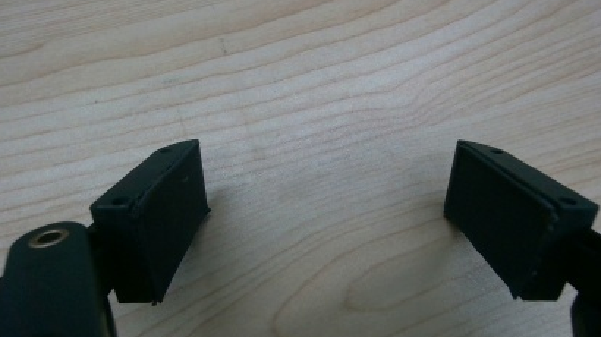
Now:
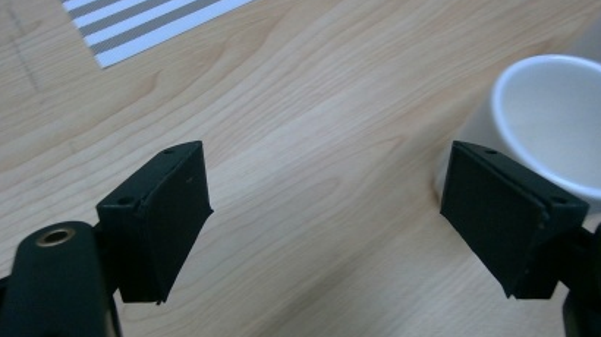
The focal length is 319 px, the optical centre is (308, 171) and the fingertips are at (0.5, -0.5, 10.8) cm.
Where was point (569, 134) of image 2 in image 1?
out of view
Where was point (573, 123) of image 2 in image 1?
out of view
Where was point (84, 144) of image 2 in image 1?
[240, 47]
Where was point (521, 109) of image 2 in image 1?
out of view
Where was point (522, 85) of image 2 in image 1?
out of view
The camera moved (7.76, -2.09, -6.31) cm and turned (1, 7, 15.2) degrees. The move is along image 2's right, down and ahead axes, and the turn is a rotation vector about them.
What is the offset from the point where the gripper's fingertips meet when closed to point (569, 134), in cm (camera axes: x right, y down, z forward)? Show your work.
In image 1: out of view, so can't triangulate
Depth: about 13.0 cm
Right of the camera: about 10.8 cm
Down from the camera: about -1.6 cm
Offset = (right, down, depth) - fingertips = (10.8, -1.6, 13.0) - (0.5, -0.5, 10.8) = (10.3, -1.1, 2.2) cm
Between the fingers? no
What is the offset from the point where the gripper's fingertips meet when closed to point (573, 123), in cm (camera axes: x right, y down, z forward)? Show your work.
In image 1: out of view, so can't triangulate
Depth: about 13.1 cm
Right of the camera = (x - centre x) * depth / focal length = (573 - 308) * 13.1 / 319 = 10.9 cm
Down from the camera = (y - centre y) * depth / focal length = (123 - 171) * 13.1 / 319 = -2.0 cm
Offset = (right, down, depth) - fingertips = (10.9, -2.0, 13.1) - (0.5, -0.5, 10.8) = (10.4, -1.5, 2.3) cm
Between the fingers? no
